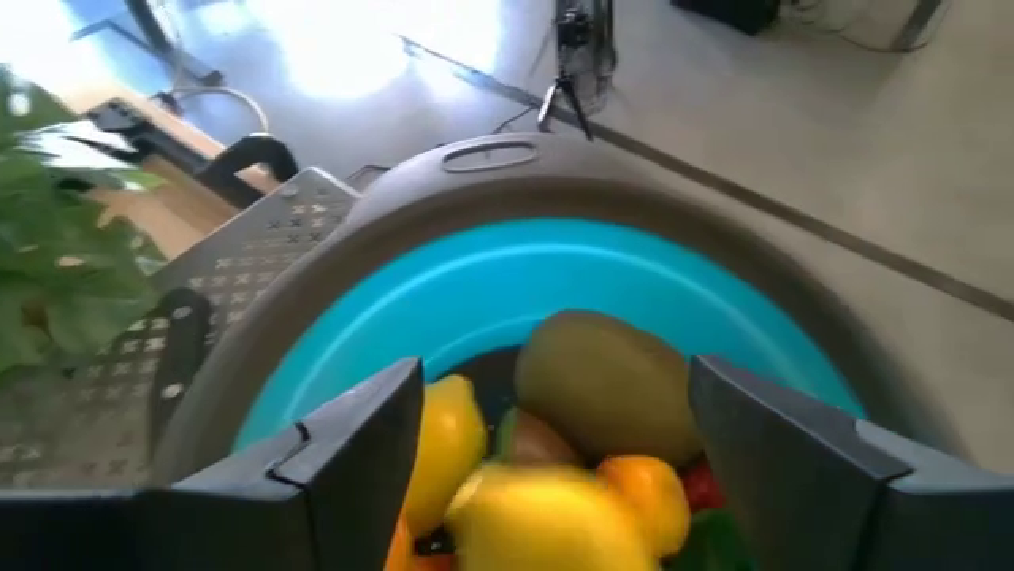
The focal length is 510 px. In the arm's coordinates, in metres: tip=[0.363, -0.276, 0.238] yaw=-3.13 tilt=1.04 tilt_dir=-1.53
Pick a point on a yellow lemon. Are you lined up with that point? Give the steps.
Yellow lemon: at (539, 508)
Going straight down, the gripper lands at: (561, 473)
Error right in the picture ≈ -0.007 m
Error up in the picture ≈ -0.020 m
Picture right, in the arm's axes = (cos(yaw), sin(yaw)) = (cos(-3.13), sin(-3.13)) = (-1.000, -0.012)
Picture up, in the arm's axes = (-sin(yaw), cos(yaw)) = (0.012, -1.000)
Move = error right · picture right + error up · picture up = -0.007 · (-1.000, -0.012) + (-0.020) · (0.012, -1.000) = (0.007, 0.020) m
Target = tip + move = (0.363, -0.276) + (0.007, 0.020) = (0.370, -0.256) m
Length of the move = √(0.007² + 0.020²) = 0.021 m
Lined up (within 0.02 m)? 0.021 ≥ 0.02, so no
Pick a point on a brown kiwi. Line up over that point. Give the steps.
Brown kiwi: at (610, 381)
Going straight down, the gripper lands at: (561, 473)
Error right in the picture ≈ 0.016 m
Error up in the picture ≈ 0.027 m
Picture right, in the arm's axes = (cos(yaw), sin(yaw)) = (cos(-3.13), sin(-3.13)) = (-1.000, -0.012)
Picture up, in the arm's axes = (-sin(yaw), cos(yaw)) = (0.012, -1.000)
Move = error right · picture right + error up · picture up = 0.016 · (-1.000, -0.012) + 0.027 · (0.012, -1.000) = (-0.016, -0.027) m
Target = tip + move = (0.363, -0.276) + (-0.016, -0.027) = (0.347, -0.303) m
Length of the move = √((-0.016)² + (-0.027)²) = 0.031 m
Lined up to begin with (within 0.02 m)? 0.031 ≥ 0.02, so no
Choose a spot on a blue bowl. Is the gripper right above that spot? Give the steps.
Blue bowl: at (474, 302)
Going straight down, the gripper lands at: (561, 473)
Error right in the picture ≈ -0.030 m
Error up in the picture ≈ 0.062 m
Picture right, in the arm's axes = (cos(yaw), sin(yaw)) = (cos(-3.13), sin(-3.13)) = (-1.000, -0.012)
Picture up, in the arm's axes = (-sin(yaw), cos(yaw)) = (0.012, -1.000)
Move = error right · picture right + error up · picture up = -0.030 · (-1.000, -0.012) + 0.062 · (0.012, -1.000) = (0.031, -0.062) m
Target = tip + move = (0.363, -0.276) + (0.031, -0.062) = (0.394, -0.338) m
Length of the move = √(0.031² + (-0.062)²) = 0.069 m
Lined up (within 0.02 m)? 0.069 ≥ 0.02, so no
